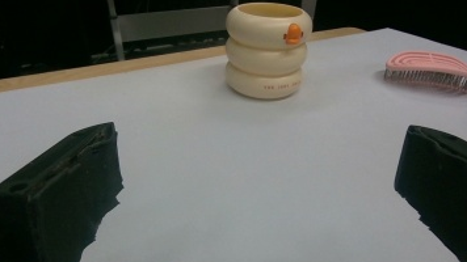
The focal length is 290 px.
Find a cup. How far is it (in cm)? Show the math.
Position in the image: (269, 49)
Edge pixels: (226, 51), (306, 51)
Apparent size = 306 - 226 = 80 px
Actual size ≈ 9.6 cm
Depth = focal length · actual size / apparent size = 290 · 9.6 / 80 = 34.8 cm
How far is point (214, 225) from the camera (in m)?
0.204
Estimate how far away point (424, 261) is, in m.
0.186
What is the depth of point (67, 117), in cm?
31.2
